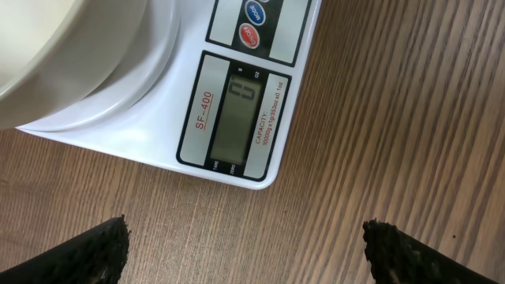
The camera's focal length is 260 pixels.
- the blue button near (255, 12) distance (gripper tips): 125 mm.
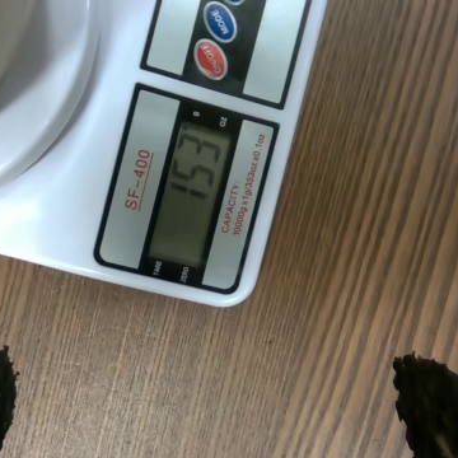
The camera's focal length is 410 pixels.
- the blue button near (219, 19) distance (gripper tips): 125 mm.
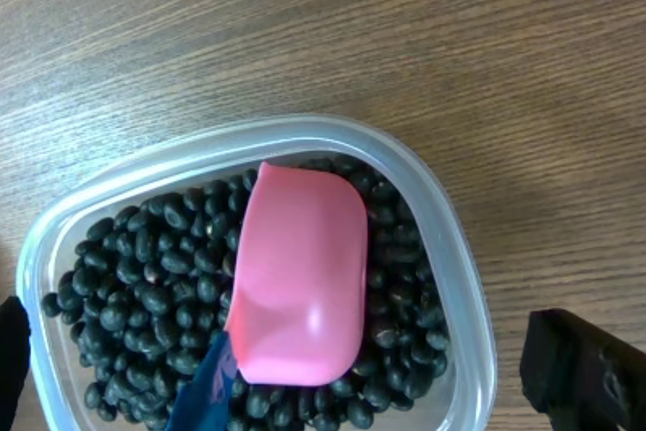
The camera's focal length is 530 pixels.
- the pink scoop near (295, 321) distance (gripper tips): 64 mm.
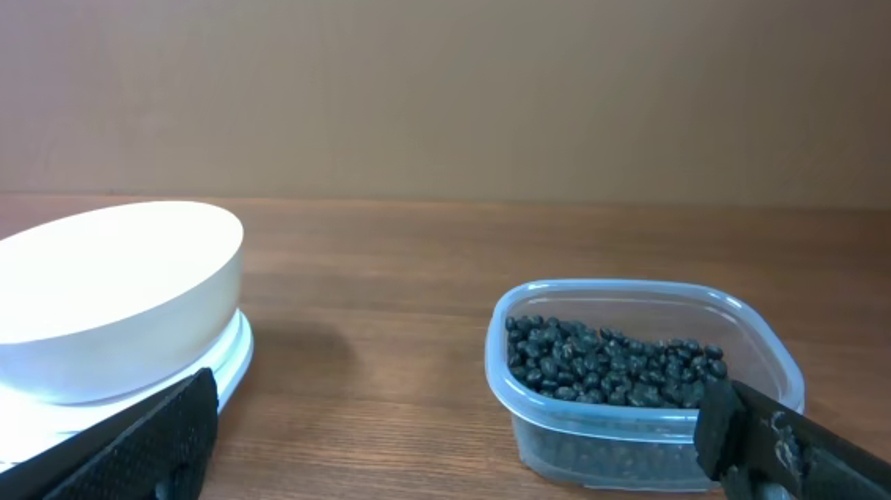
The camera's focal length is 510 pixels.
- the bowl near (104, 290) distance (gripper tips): 390 mm.
